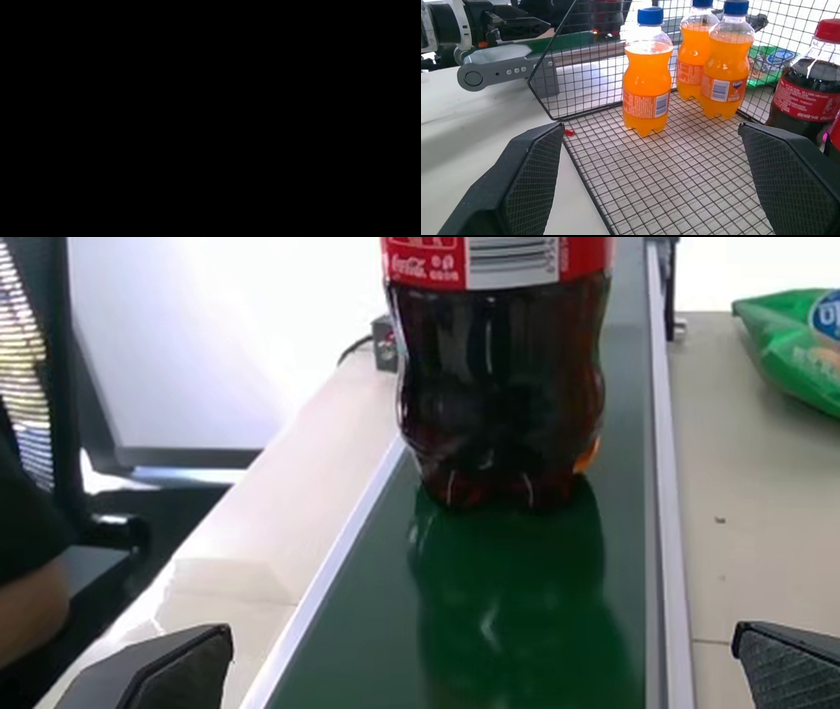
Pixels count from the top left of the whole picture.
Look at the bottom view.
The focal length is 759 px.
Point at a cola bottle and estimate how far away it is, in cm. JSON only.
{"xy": [496, 301], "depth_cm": 18.9}
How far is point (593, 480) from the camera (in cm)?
22.9
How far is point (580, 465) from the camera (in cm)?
22.0
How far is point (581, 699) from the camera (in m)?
0.153
